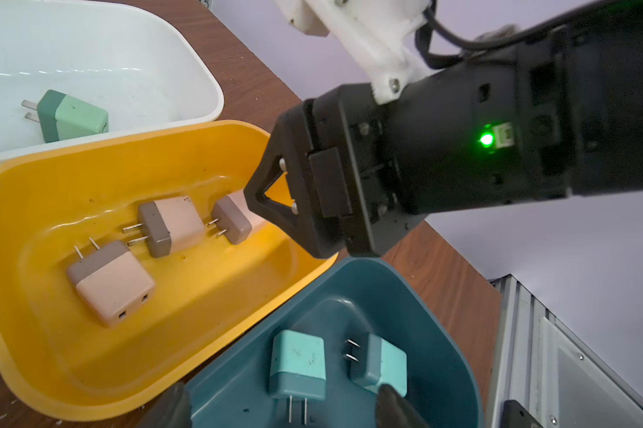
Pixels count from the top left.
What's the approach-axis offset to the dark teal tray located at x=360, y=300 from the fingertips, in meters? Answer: 0.17
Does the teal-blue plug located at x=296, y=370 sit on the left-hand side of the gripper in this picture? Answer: no
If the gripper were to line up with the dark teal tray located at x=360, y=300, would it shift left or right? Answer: right
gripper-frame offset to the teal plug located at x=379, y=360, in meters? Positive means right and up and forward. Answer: [0.09, -0.13, 0.12]
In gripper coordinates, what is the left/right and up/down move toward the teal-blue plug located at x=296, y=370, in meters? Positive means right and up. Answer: [0.01, -0.11]
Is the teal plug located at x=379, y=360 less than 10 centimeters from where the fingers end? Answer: no
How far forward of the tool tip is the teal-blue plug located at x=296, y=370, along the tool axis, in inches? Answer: 4
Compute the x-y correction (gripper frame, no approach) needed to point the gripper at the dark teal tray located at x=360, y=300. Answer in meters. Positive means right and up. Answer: [0.08, -0.11]
